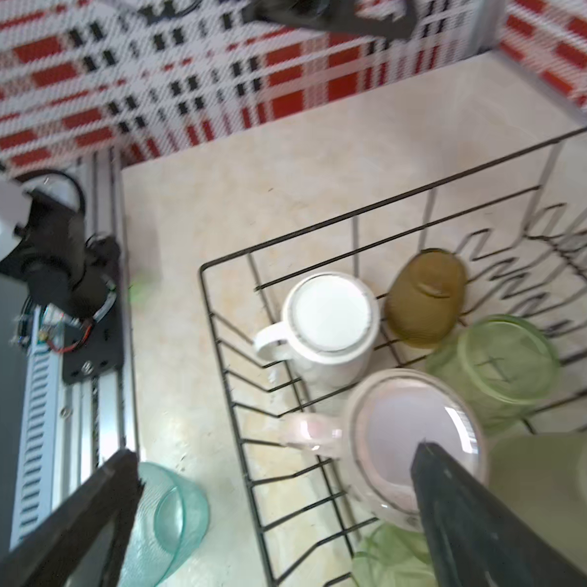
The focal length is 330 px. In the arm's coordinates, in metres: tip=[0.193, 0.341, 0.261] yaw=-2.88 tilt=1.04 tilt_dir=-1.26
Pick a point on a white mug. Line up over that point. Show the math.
White mug: at (326, 331)
Where the gripper would land: (298, 500)
Gap right in the picture ≈ 0.032 m
Gap up in the picture ≈ 0.111 m
Picture right, in the arm's axes = (cos(yaw), sin(yaw)) = (cos(-2.88), sin(-2.88)) = (-0.966, -0.259)
Picture up, in the arm's axes = (-sin(yaw), cos(yaw)) = (0.259, -0.966)
Move = gap right × picture right + gap up × picture up = 0.032 × (-0.966, -0.259) + 0.111 × (0.259, -0.966) = (-0.002, -0.116) m
Goal = tip + move = (0.193, 0.341) + (-0.002, -0.116) = (0.191, 0.225) m
Length of the move = √((-0.002)² + (-0.116)²) = 0.116 m
Lined up to begin with (within 0.02 m)? 0.116 ≥ 0.02, so no
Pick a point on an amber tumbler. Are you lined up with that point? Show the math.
Amber tumbler: at (424, 302)
Where the gripper would land: (298, 500)
Gap right in the picture ≈ 0.119 m
Gap up in the picture ≈ 0.135 m
Picture right, in the arm's axes = (cos(yaw), sin(yaw)) = (cos(-2.88), sin(-2.88)) = (-0.966, -0.259)
Picture up, in the arm's axes = (-sin(yaw), cos(yaw)) = (0.259, -0.966)
Move = gap right × picture right + gap up × picture up = 0.119 × (-0.966, -0.259) + 0.135 × (0.259, -0.966) = (-0.080, -0.161) m
Goal = tip + move = (0.193, 0.341) + (-0.080, -0.161) = (0.113, 0.180) m
Length of the move = √((-0.080)² + (-0.161)²) = 0.180 m
Lined up (within 0.02 m)? 0.180 ≥ 0.02, so no
